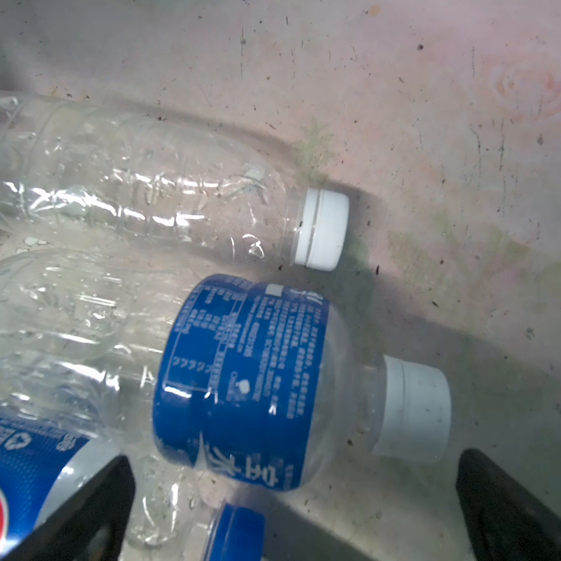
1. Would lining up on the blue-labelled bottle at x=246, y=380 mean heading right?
No
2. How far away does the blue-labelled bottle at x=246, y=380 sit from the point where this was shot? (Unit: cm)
Approx. 9.2 centimetres
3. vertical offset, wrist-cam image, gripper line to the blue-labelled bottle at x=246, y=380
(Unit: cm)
Up 2.3 centimetres
